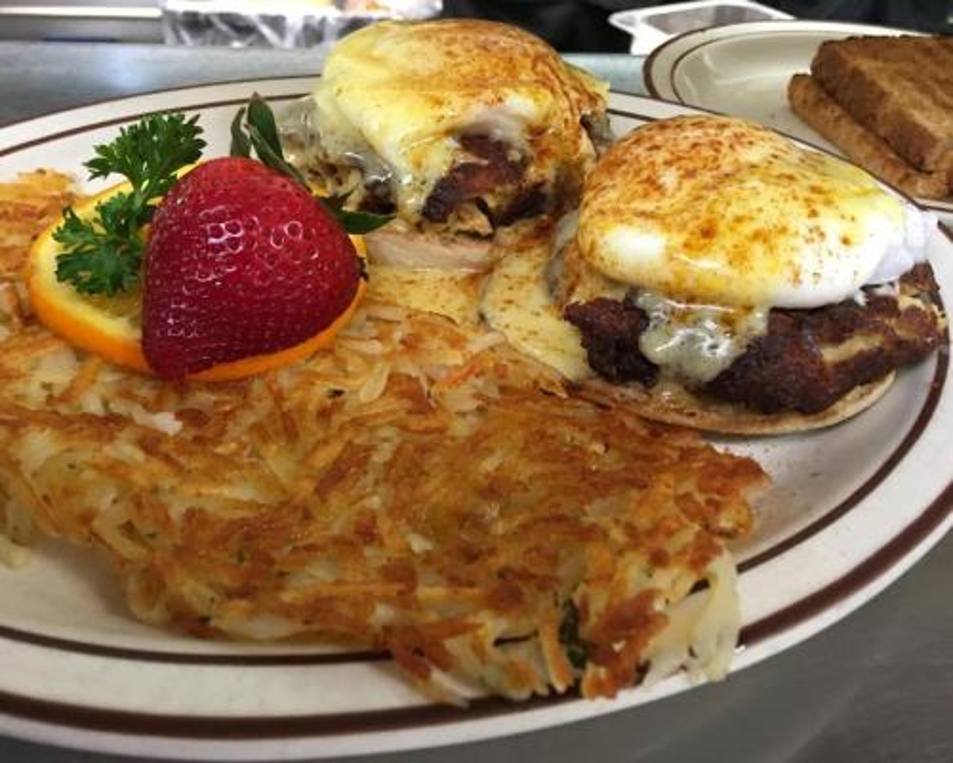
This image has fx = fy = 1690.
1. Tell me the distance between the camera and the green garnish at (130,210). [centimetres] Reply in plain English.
I'd estimate 40.0 cm.
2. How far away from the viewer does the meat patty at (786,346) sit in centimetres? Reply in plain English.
Approximately 39.5 cm.
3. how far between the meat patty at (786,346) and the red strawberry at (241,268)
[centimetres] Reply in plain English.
Best guess: 12.7 cm.
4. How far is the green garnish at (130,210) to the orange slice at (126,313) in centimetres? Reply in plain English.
I get 2.5 cm.
